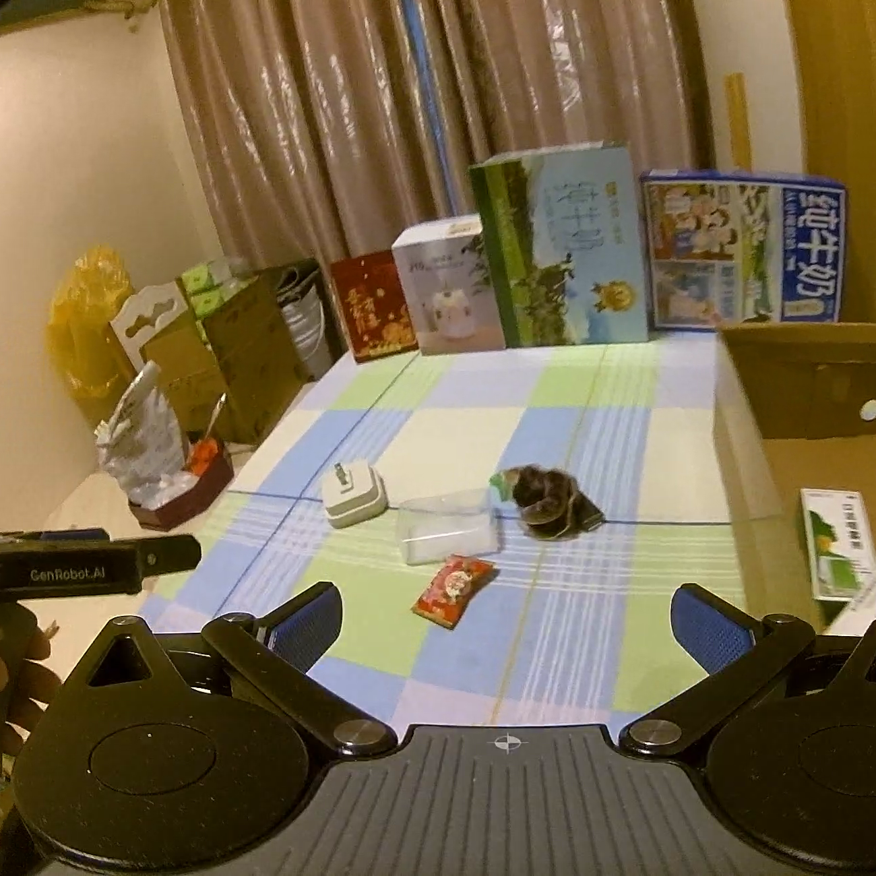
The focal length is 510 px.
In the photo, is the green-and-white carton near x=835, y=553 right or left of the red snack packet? Right.
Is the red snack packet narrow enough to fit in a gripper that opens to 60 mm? Yes.
